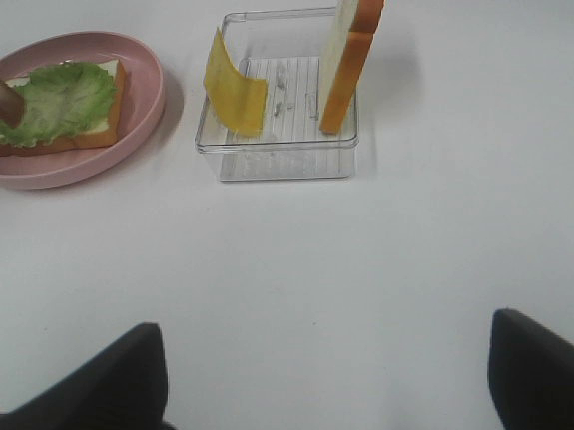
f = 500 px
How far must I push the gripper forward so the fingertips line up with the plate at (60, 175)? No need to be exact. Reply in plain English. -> For the fingertips to be even with the plate at (60, 175), the arm must advance 32 cm.
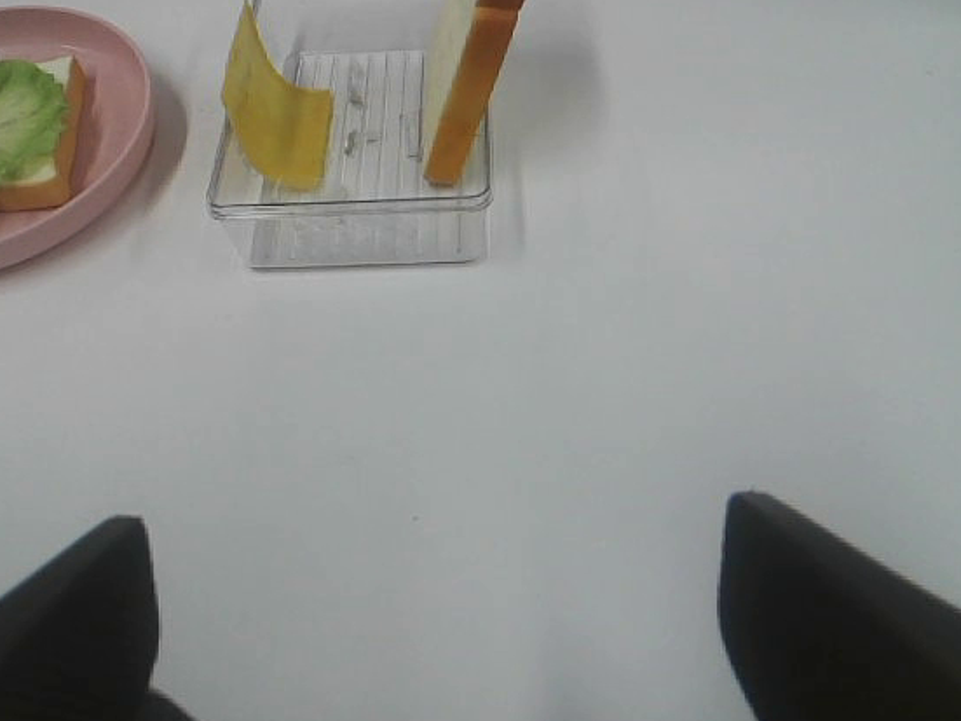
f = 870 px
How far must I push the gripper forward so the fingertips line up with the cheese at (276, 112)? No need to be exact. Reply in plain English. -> For the fingertips to be even with the cheese at (276, 112), the arm must advance 40 cm.
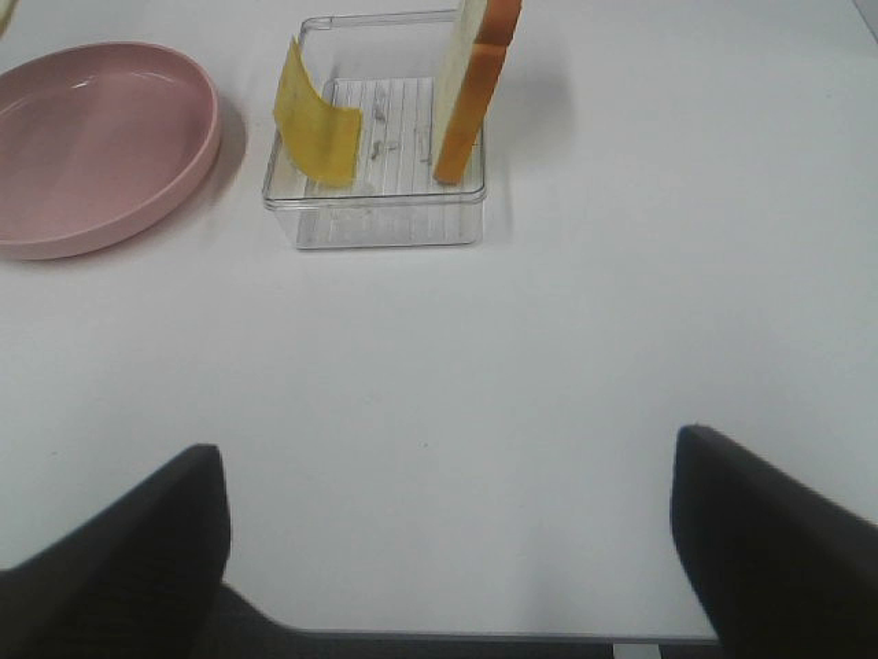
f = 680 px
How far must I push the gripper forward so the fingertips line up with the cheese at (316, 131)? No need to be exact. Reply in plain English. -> For the fingertips to be even with the cheese at (316, 131), the arm must advance 39 cm.
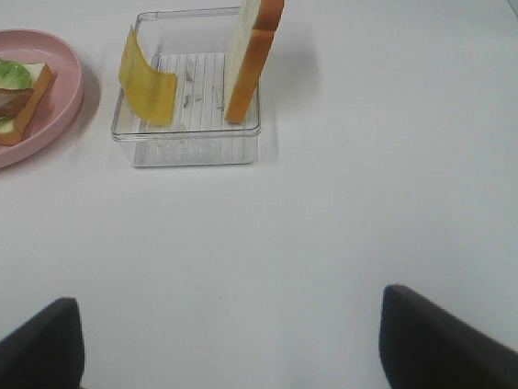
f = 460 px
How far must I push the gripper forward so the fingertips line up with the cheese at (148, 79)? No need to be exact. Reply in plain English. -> For the fingertips to be even with the cheese at (148, 79), the arm must advance 41 cm.
